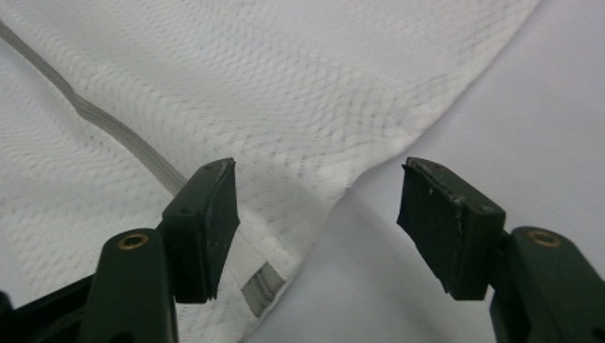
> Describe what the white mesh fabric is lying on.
The mesh fabric is lying on a smooth, pale surface.
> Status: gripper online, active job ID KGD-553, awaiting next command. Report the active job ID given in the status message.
The active job ID is KGD-553.
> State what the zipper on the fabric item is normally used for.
It is used to open and close a fabric item.
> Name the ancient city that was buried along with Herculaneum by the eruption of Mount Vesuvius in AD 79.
Pompeii
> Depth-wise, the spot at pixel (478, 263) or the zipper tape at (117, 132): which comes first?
the spot at pixel (478, 263)
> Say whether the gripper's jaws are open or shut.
Open
